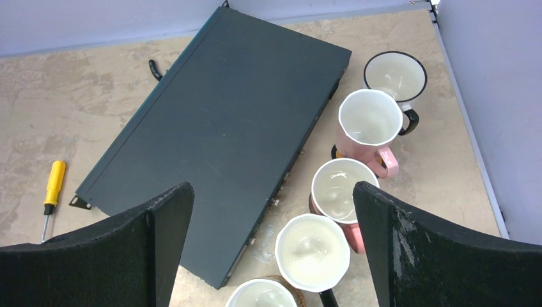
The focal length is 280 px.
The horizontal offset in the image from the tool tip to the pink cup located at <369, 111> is 5.2 inches right.
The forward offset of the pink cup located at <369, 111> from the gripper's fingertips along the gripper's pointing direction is 8.3 inches.
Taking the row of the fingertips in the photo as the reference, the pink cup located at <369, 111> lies above it.
